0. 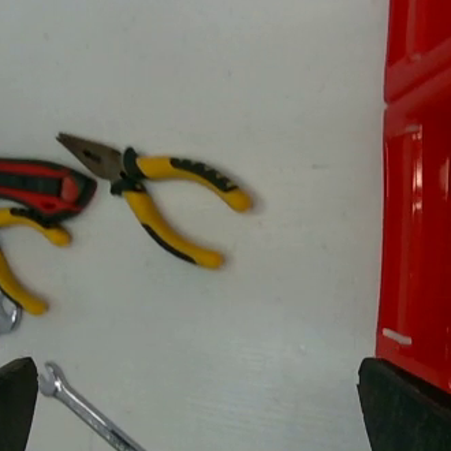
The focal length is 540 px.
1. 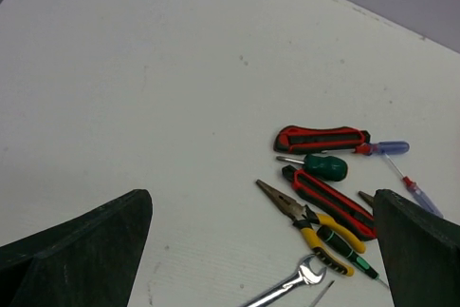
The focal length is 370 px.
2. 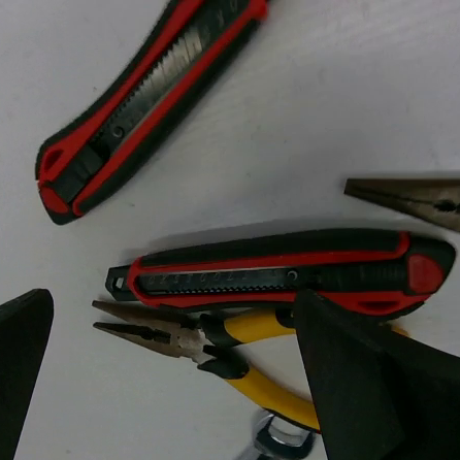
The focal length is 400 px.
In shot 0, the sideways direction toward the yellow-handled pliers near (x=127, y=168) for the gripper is left.
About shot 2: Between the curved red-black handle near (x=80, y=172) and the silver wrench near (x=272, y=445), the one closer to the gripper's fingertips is the curved red-black handle.
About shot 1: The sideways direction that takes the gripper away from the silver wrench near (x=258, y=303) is right.
